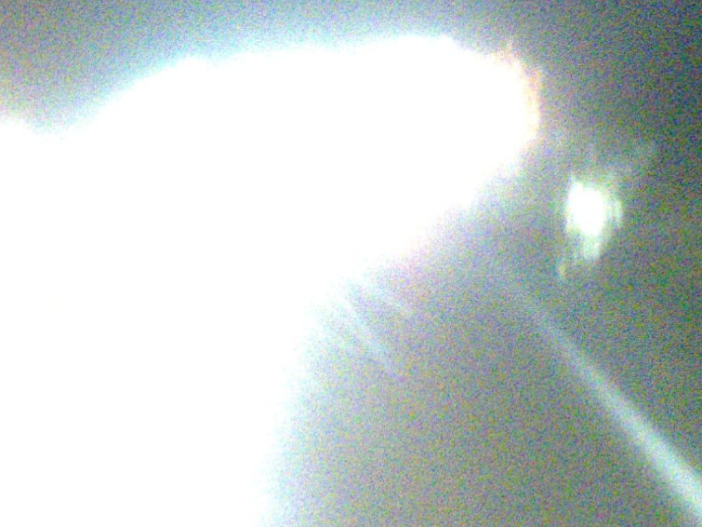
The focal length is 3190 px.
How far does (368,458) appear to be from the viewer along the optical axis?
14567 mm

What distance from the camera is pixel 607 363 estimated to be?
2109cm

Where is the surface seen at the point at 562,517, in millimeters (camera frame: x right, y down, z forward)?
(827, 984, 12467)

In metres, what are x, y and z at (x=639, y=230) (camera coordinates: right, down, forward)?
(3.20, -0.36, 35.30)

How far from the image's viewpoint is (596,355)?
21.5 metres

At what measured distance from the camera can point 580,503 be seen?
1317 cm

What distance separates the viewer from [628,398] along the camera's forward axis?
58.8 feet

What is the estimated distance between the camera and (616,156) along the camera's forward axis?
1388 inches

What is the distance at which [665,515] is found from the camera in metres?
12.8

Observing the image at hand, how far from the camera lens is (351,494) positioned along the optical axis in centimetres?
1327

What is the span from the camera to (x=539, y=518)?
40.7ft
